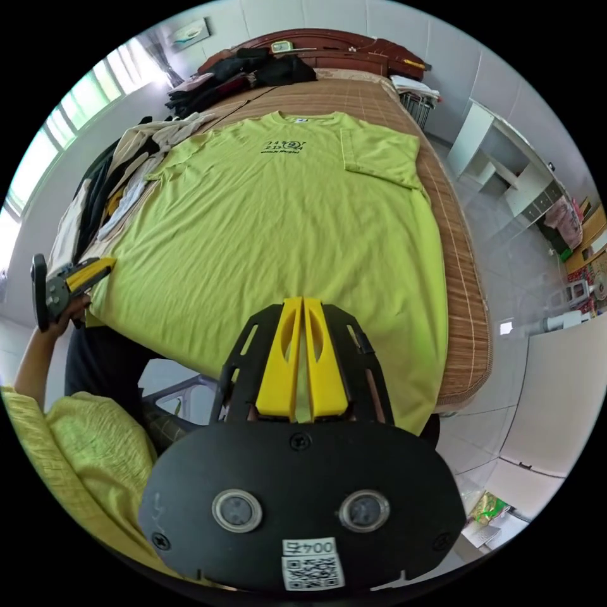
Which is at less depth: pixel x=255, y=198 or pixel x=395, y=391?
Pixel x=395, y=391
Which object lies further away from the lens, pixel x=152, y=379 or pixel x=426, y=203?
Pixel x=152, y=379
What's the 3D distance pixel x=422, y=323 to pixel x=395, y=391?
Approx. 0.077 m
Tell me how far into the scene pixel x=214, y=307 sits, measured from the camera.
Approx. 0.193 m
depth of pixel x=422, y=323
Approx. 0.168 m
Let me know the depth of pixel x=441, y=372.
Approx. 0.149 m
